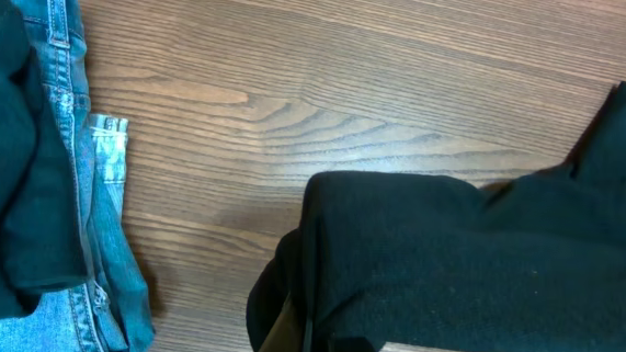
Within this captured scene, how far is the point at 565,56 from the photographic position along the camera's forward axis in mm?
371

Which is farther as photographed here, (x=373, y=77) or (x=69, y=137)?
(x=373, y=77)

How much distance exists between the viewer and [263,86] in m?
0.331

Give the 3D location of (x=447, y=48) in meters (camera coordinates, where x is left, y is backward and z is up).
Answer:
(-0.137, -0.357, 0.129)

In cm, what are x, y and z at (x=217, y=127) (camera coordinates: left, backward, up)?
(8.5, -32.1, 4.3)

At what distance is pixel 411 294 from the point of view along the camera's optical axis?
0.316 metres

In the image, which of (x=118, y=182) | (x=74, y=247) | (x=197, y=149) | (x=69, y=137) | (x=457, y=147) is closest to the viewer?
(x=74, y=247)

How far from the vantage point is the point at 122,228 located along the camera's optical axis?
300mm

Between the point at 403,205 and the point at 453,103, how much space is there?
115 millimetres

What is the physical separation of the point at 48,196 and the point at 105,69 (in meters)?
0.145

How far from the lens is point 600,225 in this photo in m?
0.334

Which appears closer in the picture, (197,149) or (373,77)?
(197,149)

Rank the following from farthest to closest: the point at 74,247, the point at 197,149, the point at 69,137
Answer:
the point at 197,149, the point at 69,137, the point at 74,247

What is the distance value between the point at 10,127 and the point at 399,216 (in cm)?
29.4

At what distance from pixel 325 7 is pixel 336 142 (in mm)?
136

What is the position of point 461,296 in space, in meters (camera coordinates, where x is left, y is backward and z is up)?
(-0.133, -0.315, -0.108)

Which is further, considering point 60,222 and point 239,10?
point 239,10

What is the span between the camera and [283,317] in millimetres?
73

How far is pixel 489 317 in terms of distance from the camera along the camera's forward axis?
30.9 cm

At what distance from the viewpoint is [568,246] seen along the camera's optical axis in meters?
0.330

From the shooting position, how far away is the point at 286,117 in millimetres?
329

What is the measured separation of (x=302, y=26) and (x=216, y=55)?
86 millimetres

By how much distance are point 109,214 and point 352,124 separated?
8.50 inches
